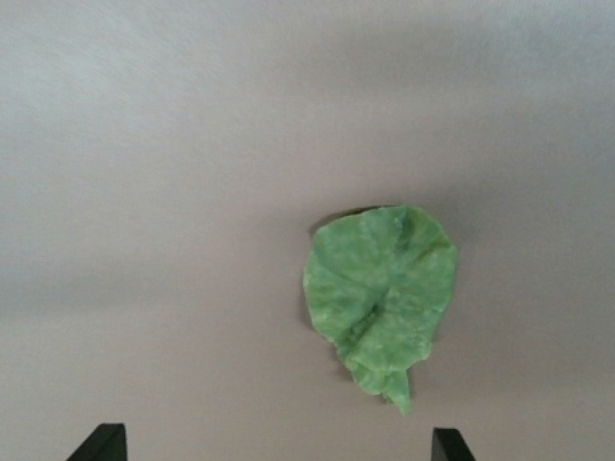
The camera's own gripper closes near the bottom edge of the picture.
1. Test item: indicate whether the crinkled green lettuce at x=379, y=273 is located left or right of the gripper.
right
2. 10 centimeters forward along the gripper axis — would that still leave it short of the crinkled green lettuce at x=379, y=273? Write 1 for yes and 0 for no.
1
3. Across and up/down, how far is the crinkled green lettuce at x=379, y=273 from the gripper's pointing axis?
right: 5.3 centimeters, then up: 3.7 centimeters
